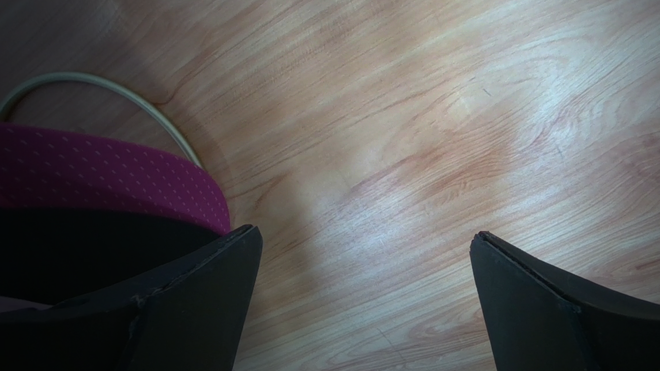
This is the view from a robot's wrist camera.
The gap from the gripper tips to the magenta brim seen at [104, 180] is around 9.5 cm.
